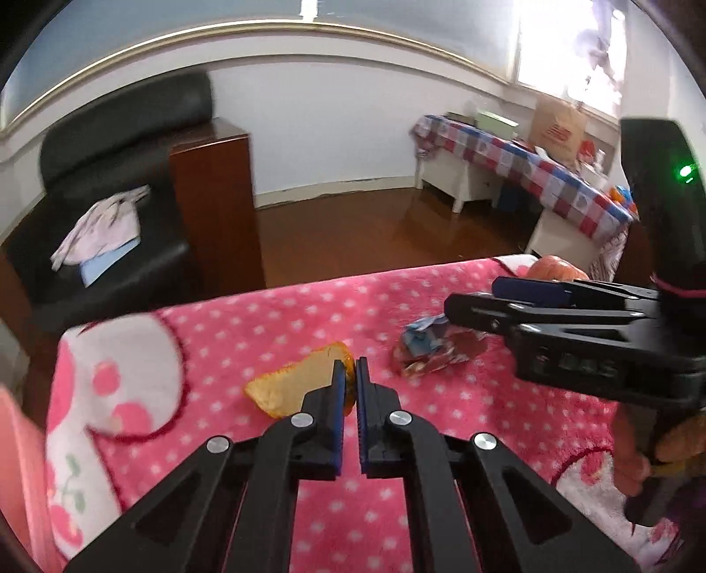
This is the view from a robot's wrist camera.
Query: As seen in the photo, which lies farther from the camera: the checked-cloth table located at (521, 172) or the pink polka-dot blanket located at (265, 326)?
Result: Probably the checked-cloth table.
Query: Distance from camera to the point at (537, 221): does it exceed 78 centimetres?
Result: Yes
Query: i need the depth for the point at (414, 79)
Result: It's about 115.9 centimetres away.
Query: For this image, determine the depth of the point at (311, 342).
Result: Maybe 18.3 centimetres.
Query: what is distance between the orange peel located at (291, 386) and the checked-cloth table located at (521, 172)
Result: Around 136.2 centimetres, point to point.
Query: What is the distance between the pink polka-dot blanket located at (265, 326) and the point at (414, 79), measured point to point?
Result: Straight line: 167.4 centimetres.
